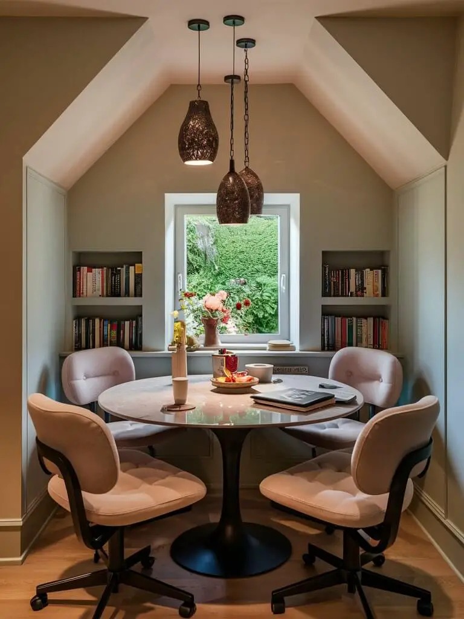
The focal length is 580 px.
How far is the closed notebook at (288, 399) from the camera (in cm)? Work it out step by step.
Edge pixels: (251, 395), (335, 403)
True span ≈ 35.4 cm
Span in the image = √((335 − 251)² + (403 − 395)²) = 84 px
Distance = focal length × true span ÷ span in the image = 580 × 35.4 ÷ 84 = 244.4 cm
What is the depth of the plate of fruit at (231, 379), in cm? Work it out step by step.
Edge pixels: (211, 379), (258, 383)
True span ≈ 22.4 cm
Span in the image = √((258 − 211)² + (383 − 379)²) = 47 px
Distance = focal length × true span ÷ span in the image = 580 × 22.4 ÷ 47 = 276.4 cm
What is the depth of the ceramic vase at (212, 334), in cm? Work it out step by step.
Edge pixels: (210, 317), (212, 347)
True span ≈ 18.9 cm
Span in the image = √((212 − 210)² + (347 − 317)²) = 30 px
Distance = focal length × true span ÷ span in the image = 580 × 18.9 ÷ 30 = 365.4 cm
